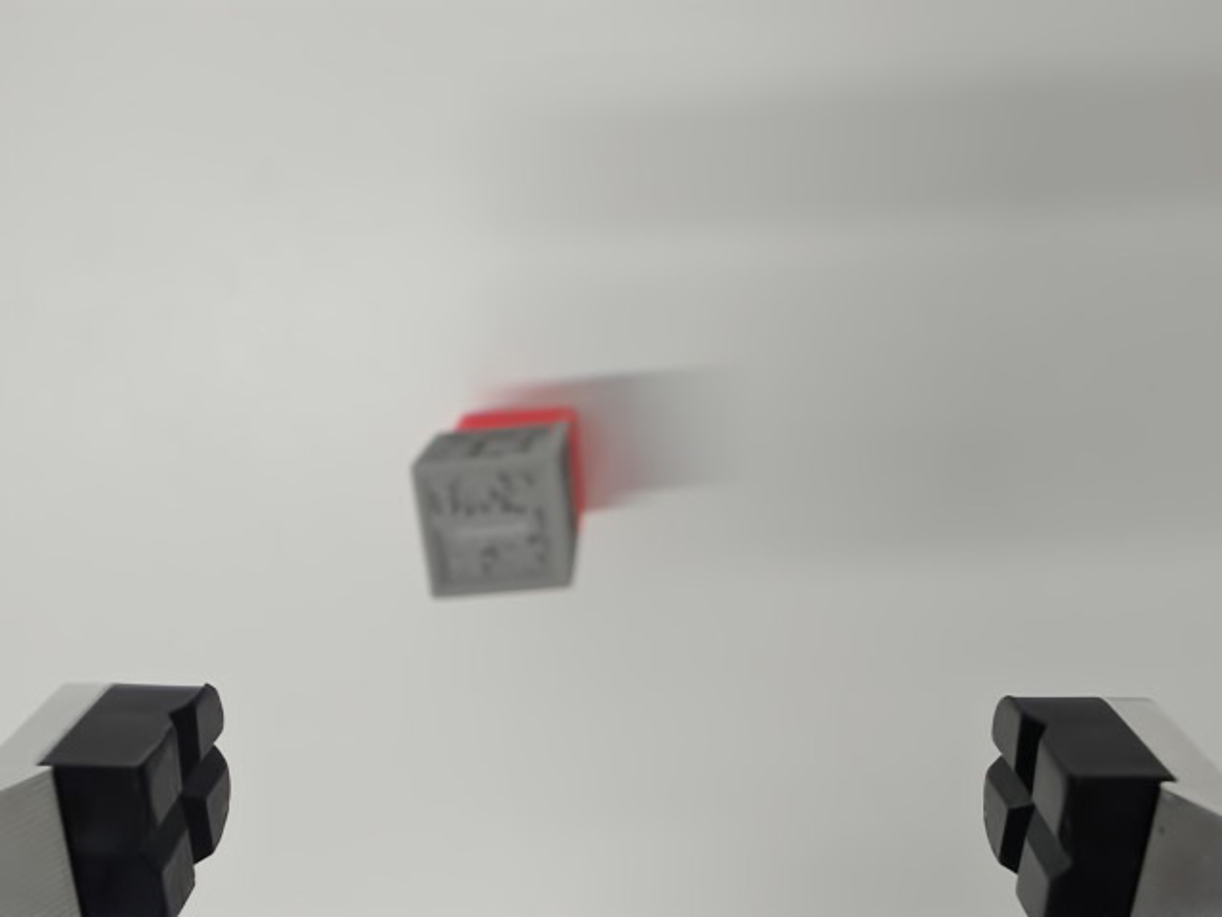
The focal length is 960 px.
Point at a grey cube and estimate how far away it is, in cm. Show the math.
Location: (493, 488)
Edge pixels: (420, 516), (572, 503)
Apparent size = sqrt((572 - 420)^2 + (516 - 503)^2) = 153 px
Real size: about 5.7 cm
Distance = focal length * real size / apparent size = 960 * 5.7 / 153 = 35.8 cm
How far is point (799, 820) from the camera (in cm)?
51.2
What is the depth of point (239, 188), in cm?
44.0
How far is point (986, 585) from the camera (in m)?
0.476
